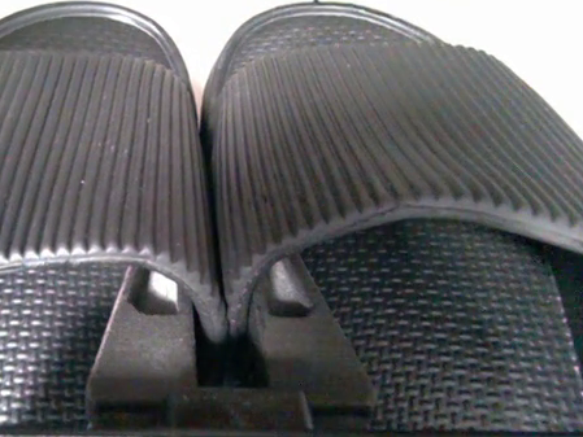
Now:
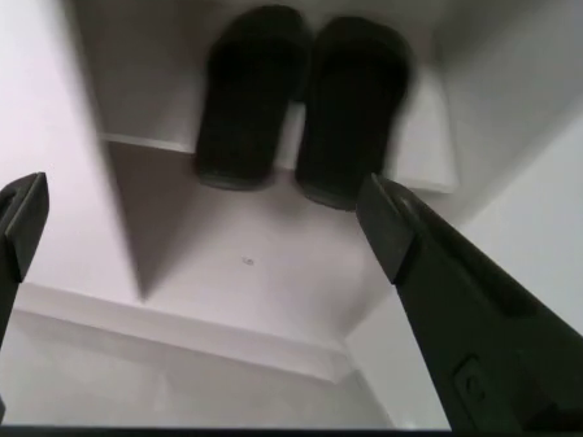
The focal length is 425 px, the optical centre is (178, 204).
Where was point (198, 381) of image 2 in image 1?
out of view
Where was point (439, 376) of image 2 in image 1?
on the gripper
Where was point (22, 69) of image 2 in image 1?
out of view
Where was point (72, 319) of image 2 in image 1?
out of view
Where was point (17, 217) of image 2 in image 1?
on the gripper
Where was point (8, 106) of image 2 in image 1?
out of view
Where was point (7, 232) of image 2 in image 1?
on the gripper
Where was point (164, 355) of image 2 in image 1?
out of view
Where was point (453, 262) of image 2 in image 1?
on the gripper
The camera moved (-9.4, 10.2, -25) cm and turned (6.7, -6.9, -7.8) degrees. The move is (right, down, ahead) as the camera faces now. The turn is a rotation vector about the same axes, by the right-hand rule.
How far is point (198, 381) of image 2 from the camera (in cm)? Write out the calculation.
Match in image 1: out of view, so can't triangulate
Depth ≈ 65.8 cm
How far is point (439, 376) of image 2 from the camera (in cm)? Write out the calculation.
Match in image 1: it moves with the camera, so can't triangulate
Depth ≈ 9.2 cm
